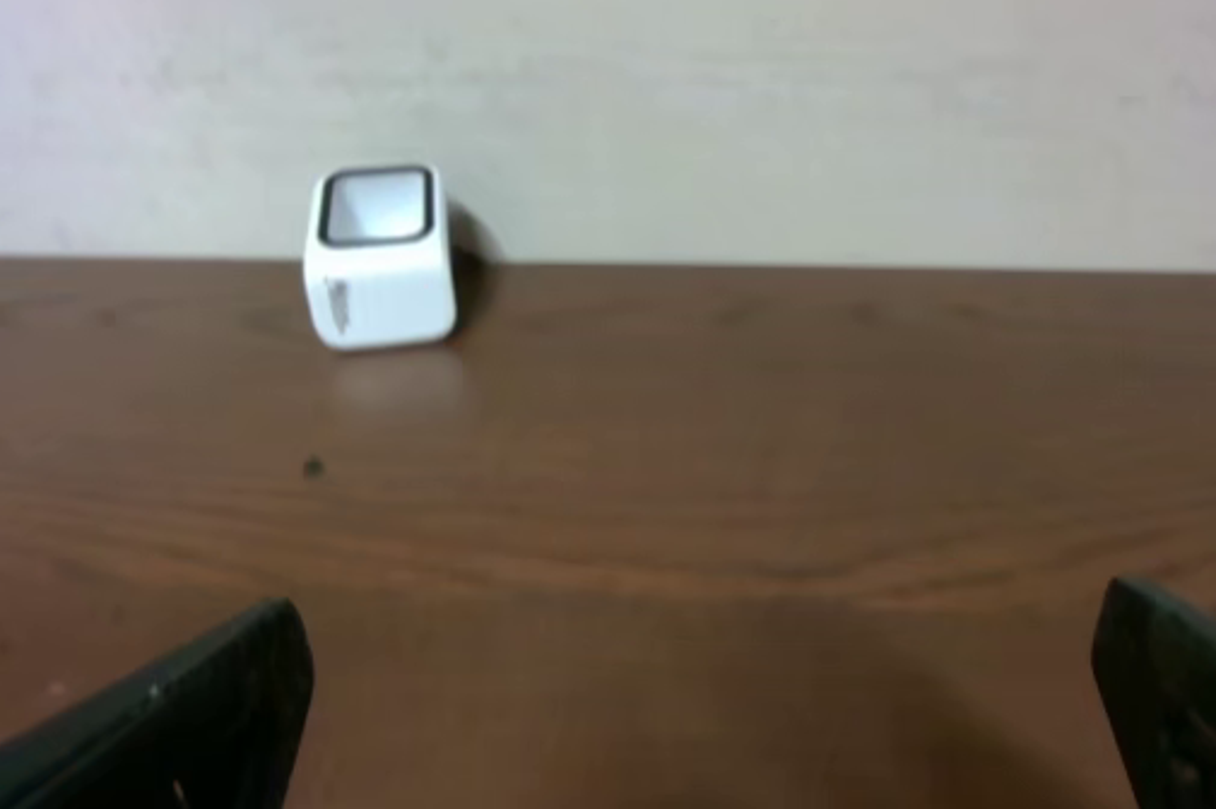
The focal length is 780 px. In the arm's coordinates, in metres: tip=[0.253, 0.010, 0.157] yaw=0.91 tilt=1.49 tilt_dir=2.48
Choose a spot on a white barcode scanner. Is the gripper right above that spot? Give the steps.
White barcode scanner: pixel (374, 254)
Spot straight below the gripper: below the picture
Gap right in the picture ≈ -0.193 m
Gap up in the picture ≈ 0.376 m
Picture right, in the arm's axes = (cos(yaw), sin(yaw)) = (cos(0.91), sin(0.91)) = (0.614, 0.790)
Picture up, in the arm's axes = (-sin(yaw), cos(yaw)) = (-0.790, 0.614)
Move = gap right × picture right + gap up × picture up = -0.193 × (0.614, 0.790) + 0.376 × (-0.790, 0.614) = (-0.416, 0.078) m
Goal = tip + move = (0.253, 0.010) + (-0.416, 0.078) = (-0.163, 0.088) m
Length of the move = √((-0.416)² + 0.078²) = 0.423 m
Lined up (within 0.02 m)? 0.423 ≥ 0.02, so no
